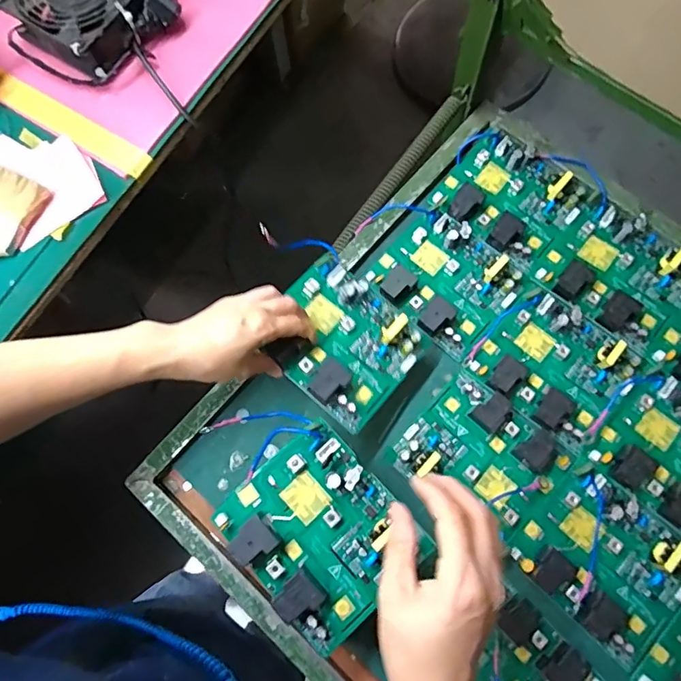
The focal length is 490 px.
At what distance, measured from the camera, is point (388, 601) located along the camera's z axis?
26.1cm

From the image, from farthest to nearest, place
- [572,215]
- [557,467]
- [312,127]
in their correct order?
[312,127] → [572,215] → [557,467]

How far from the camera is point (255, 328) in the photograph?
14.90 inches

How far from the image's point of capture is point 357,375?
0.43 meters

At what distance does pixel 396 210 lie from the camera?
0.51 meters

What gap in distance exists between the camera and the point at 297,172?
1.40m

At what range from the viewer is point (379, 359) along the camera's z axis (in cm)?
44.4

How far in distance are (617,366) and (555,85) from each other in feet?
3.67

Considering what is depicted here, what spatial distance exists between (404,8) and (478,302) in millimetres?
1280

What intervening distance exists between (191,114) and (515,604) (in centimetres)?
54.5

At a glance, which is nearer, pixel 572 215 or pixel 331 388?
pixel 331 388

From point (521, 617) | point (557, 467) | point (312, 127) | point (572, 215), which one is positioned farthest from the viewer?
point (312, 127)

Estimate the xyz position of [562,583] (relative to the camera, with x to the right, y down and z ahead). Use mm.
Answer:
(189, 207, 419)

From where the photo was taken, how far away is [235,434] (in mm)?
473

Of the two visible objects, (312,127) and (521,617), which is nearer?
(521,617)

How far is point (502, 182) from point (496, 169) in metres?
0.02

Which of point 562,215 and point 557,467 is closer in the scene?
point 557,467

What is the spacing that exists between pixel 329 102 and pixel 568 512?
128.0 centimetres

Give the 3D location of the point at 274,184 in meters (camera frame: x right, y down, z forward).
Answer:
(-0.185, -0.440, 1.387)

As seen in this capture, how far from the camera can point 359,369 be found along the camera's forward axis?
43.7 centimetres

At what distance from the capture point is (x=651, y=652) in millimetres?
402

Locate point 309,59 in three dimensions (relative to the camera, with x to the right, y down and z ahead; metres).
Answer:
(-0.086, -0.779, 1.367)

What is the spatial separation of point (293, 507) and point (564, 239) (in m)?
0.37
